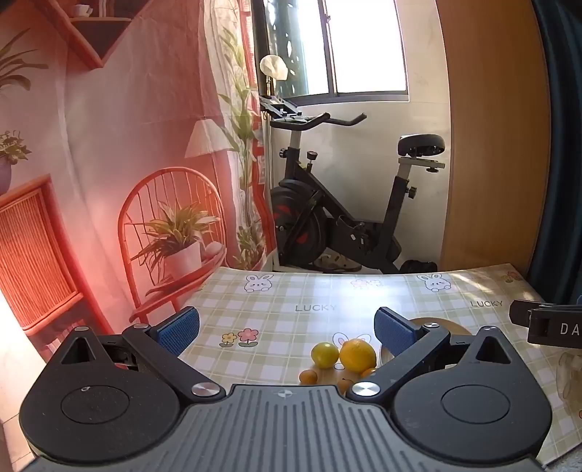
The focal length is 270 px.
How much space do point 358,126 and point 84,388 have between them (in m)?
1.534

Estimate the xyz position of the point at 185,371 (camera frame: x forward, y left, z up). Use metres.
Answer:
(0.068, 0.028, -0.036)

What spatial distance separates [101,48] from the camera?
43.2cm

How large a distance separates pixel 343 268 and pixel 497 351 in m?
1.516

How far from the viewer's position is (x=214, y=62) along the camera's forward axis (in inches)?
32.49

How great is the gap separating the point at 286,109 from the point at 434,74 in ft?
2.644

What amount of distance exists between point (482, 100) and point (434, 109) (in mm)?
654

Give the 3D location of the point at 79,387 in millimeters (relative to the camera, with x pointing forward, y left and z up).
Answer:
(49, 54, -38)

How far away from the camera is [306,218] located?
1.408 metres

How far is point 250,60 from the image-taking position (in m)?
1.043

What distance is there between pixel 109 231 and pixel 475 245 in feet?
3.356

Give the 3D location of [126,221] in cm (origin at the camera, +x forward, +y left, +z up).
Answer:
(62.0, 41.0, 6.1)

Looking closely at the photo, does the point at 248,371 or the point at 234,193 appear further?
the point at 234,193

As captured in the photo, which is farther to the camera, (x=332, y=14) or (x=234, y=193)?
(x=332, y=14)

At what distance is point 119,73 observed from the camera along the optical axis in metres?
0.509

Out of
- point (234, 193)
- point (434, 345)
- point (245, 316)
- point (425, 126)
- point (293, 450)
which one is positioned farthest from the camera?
point (425, 126)

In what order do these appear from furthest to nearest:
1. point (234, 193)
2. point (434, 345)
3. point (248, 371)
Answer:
point (234, 193) → point (248, 371) → point (434, 345)

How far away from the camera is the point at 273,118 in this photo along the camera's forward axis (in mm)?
1197

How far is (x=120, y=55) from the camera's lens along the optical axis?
0.490m

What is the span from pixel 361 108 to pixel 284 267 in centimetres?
100.2

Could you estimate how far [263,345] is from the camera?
0.498 m

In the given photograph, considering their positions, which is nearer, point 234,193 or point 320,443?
point 320,443

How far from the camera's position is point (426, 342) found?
80mm
